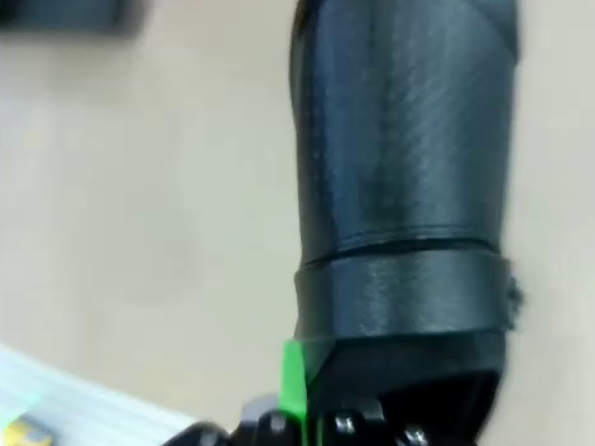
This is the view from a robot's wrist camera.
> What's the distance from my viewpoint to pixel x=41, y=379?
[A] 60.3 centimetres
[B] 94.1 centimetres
A
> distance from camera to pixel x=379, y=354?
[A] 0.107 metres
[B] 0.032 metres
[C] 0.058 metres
A
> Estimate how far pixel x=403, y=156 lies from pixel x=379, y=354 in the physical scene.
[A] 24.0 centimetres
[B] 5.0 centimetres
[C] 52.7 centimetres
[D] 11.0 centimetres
B
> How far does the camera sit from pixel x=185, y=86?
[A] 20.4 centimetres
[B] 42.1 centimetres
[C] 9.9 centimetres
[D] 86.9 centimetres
B
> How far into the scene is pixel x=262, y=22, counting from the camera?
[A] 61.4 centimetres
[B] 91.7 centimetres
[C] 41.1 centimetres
C
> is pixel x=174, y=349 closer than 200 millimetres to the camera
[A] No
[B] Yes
A
